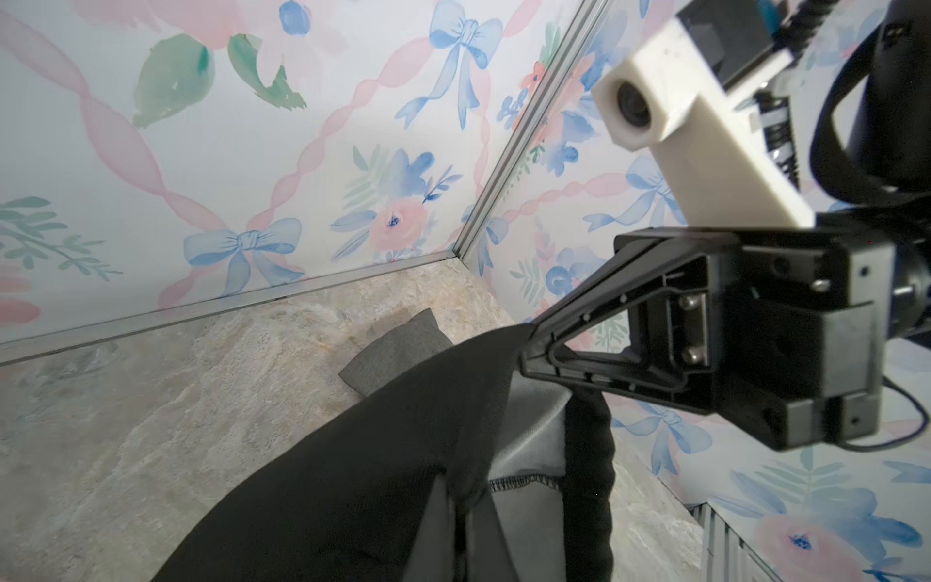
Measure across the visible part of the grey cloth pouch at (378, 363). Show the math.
Physical size ≈ 15.2 cm
Opposite edges: (346, 383), (438, 327)
Apparent size = √((438 - 346)² + (383 - 327)²) = 108 px
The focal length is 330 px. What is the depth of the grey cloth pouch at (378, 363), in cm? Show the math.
Depth = focal length × physical size / apparent size = 330 × 15.2 / 108 = 46.4 cm
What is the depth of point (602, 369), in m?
0.14
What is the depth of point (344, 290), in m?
0.56
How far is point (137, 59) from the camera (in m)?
0.27
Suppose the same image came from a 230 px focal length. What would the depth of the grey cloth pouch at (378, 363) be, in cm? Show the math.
Depth = focal length × physical size / apparent size = 230 × 15.2 / 108 = 32.4 cm
